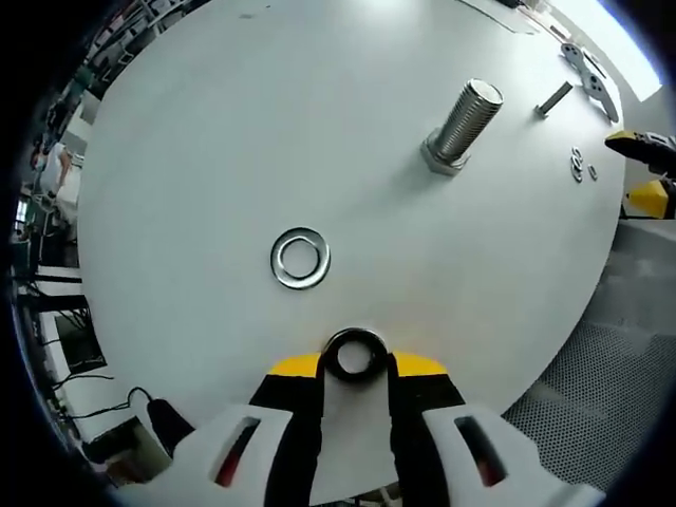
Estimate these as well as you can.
Wider than 5.2 cm? I mean the washer seen at (306, 235). True or false?
false
